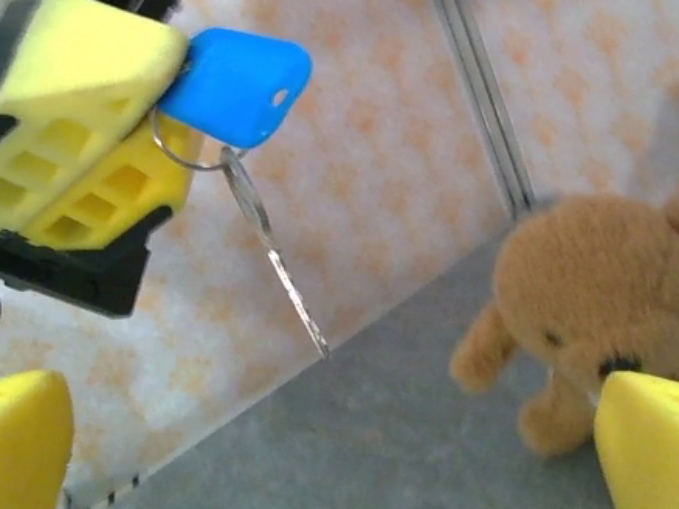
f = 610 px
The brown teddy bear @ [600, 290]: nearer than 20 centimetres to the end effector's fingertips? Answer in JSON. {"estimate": false}
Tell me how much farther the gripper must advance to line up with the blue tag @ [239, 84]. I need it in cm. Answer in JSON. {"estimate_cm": 4.3}
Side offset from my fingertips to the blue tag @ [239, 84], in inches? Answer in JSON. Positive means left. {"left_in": 0.7}
